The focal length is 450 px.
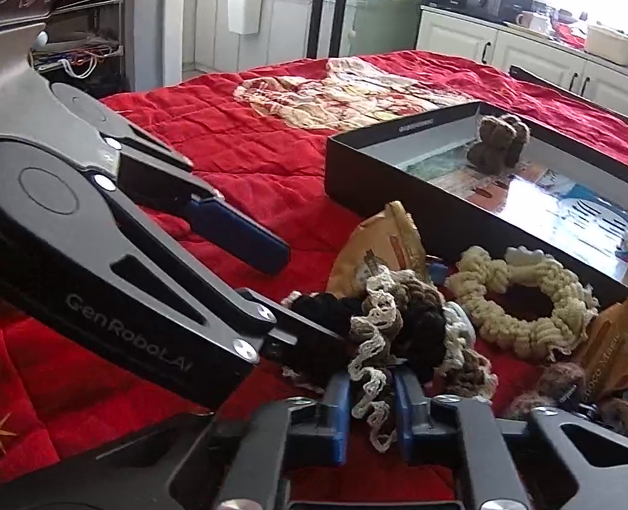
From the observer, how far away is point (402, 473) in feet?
0.464

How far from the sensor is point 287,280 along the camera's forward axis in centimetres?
22.8

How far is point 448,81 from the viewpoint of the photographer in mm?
605

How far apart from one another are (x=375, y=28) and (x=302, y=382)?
2302mm

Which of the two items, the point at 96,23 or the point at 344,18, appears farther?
the point at 344,18

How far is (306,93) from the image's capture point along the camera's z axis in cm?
50.5

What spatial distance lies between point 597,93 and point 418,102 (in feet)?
4.933

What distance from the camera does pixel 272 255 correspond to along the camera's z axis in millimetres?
213

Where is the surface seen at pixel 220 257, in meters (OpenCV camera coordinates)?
(-0.050, 0.001, 0.237)

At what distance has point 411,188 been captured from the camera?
9.75 inches

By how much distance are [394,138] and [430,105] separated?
207 millimetres

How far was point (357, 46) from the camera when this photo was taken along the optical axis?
2099 millimetres

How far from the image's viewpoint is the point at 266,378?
0.174 meters

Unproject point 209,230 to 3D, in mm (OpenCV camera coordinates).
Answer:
(-46, -11, 196)

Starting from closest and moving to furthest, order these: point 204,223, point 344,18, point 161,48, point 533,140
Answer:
point 204,223 < point 533,140 < point 161,48 < point 344,18

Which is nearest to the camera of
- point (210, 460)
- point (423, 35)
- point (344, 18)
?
point (210, 460)

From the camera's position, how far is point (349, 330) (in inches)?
6.18

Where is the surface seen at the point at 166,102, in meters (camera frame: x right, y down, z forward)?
(-0.161, -0.161, 0.443)

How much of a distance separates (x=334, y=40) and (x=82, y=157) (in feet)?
6.675

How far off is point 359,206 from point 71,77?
1443 mm

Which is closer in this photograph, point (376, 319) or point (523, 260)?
point (376, 319)

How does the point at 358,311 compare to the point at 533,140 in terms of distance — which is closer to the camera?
the point at 358,311

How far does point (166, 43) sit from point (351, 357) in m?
1.537
